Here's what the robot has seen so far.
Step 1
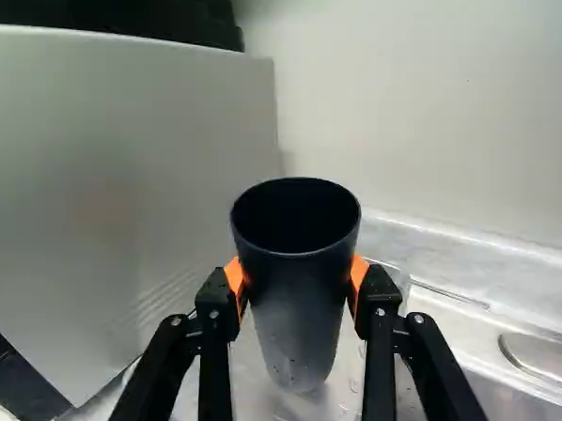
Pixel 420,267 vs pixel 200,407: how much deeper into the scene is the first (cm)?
26.8
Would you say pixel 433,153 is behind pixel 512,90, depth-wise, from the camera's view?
yes
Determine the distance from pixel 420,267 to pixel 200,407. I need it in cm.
37.2
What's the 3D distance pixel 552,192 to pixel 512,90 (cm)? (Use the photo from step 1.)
13.5
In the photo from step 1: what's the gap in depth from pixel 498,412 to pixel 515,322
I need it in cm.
6.7
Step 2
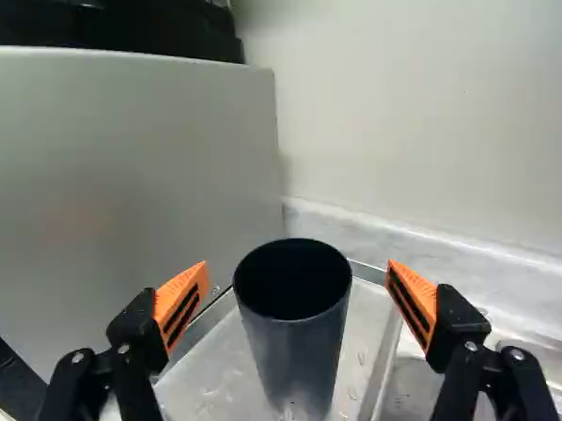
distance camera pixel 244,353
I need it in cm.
28.3
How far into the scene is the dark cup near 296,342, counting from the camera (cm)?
13.8
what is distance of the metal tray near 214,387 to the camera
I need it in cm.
25.0
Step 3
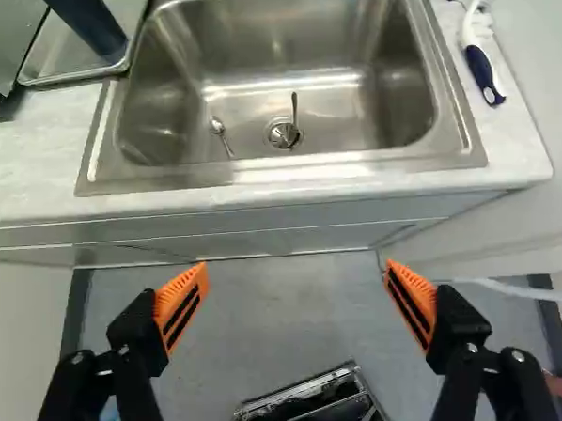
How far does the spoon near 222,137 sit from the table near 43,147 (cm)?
33.5
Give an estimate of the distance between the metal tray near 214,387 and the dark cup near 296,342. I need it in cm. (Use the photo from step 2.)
18.2
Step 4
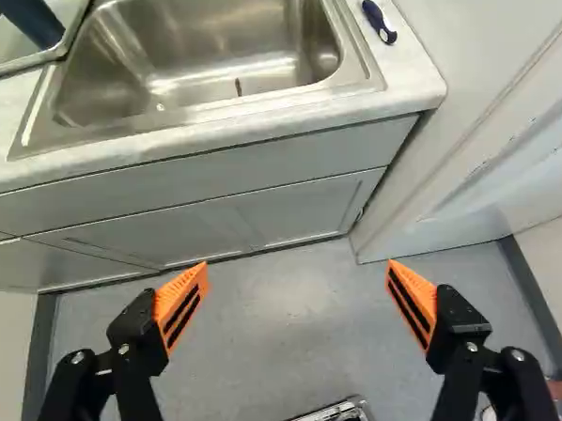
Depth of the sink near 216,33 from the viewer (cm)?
64.3
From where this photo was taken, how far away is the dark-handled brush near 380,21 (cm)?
38.7
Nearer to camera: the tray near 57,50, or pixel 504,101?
pixel 504,101
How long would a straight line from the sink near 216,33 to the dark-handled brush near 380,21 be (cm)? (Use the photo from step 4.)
46.3
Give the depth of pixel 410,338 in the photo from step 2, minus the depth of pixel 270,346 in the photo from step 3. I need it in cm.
-76.5
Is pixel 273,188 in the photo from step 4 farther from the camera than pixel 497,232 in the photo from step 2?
yes
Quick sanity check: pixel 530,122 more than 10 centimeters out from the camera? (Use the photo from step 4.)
yes
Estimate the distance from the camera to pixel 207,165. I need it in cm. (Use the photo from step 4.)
42.4
